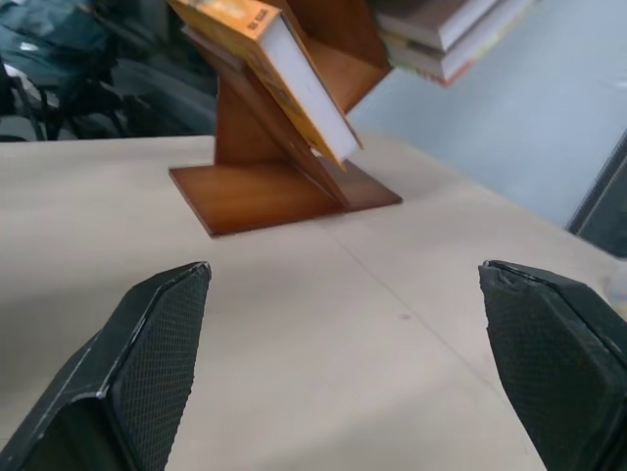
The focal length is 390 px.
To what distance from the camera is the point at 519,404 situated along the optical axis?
0.08 meters

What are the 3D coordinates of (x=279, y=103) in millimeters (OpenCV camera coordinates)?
(-31, -144, 421)

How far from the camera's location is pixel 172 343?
3.06 inches

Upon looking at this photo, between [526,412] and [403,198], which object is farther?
[403,198]

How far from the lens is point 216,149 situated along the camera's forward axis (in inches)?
20.64

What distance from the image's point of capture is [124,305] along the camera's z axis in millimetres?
74

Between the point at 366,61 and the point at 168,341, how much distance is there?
1.598 ft

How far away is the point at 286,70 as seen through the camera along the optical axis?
0.34 metres

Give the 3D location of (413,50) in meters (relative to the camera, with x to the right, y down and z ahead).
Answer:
(0.114, -0.199, 0.414)

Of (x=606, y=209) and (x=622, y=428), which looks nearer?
(x=622, y=428)

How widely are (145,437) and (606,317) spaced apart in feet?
0.27

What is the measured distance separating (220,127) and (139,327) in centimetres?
47.7

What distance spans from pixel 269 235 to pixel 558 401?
0.38m

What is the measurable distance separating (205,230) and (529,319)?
0.37 metres

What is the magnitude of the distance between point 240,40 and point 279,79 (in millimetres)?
46

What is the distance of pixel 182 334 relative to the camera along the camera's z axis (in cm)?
8.3

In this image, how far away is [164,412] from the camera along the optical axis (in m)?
0.07

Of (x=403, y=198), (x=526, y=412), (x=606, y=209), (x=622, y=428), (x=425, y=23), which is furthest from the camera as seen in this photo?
(x=606, y=209)

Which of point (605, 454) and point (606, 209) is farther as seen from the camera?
point (606, 209)

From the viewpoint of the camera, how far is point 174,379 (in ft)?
0.25

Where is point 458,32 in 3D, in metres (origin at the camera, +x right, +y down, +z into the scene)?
(0.141, -0.188, 0.356)

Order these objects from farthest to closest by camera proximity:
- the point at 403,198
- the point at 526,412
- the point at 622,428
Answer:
the point at 403,198 → the point at 526,412 → the point at 622,428

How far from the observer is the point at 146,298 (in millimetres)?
75
